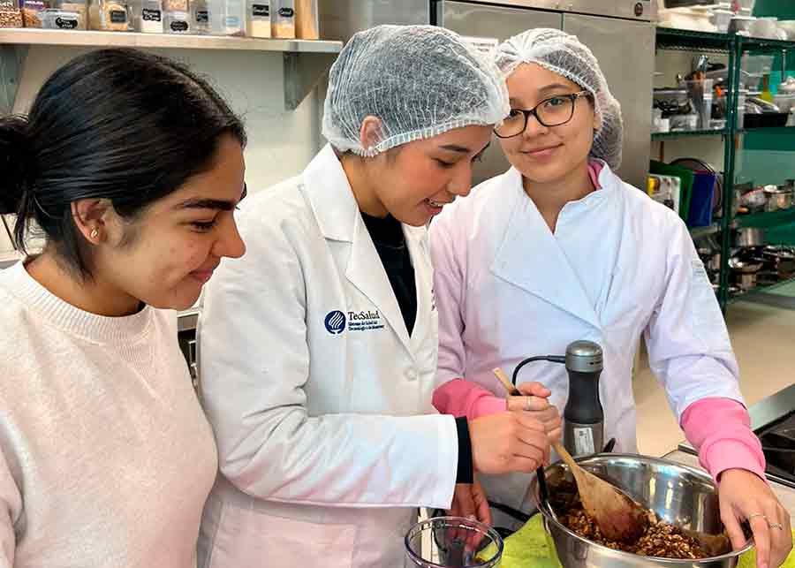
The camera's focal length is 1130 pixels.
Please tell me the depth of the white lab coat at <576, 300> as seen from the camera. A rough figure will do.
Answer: Roughly 151 cm from the viewpoint.
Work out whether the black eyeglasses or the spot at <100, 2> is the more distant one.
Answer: Farther: the spot at <100, 2>
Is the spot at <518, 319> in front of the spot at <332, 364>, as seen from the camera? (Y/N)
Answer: N
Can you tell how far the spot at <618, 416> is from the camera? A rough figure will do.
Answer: It's 154 cm away.
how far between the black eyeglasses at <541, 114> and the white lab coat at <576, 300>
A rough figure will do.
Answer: Looks like 25 cm.
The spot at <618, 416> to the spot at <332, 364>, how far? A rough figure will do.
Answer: Approximately 47 cm.
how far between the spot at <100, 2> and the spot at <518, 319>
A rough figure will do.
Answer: About 99 cm.
